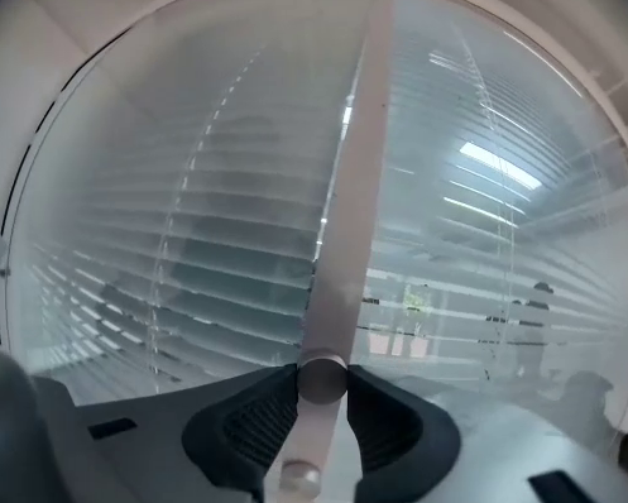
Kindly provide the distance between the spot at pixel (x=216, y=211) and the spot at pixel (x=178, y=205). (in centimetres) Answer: I'd say 13.2 centimetres.
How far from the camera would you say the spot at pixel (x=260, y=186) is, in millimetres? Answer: 431 millimetres or so.
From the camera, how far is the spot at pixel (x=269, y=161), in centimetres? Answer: It's roughly 44.0 centimetres from the lens.
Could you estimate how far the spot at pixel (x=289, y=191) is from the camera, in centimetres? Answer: Approximately 42.5 centimetres.
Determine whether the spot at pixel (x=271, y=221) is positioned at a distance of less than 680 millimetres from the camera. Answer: Yes
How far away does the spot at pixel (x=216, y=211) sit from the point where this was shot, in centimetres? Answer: It's 43.4 centimetres away.
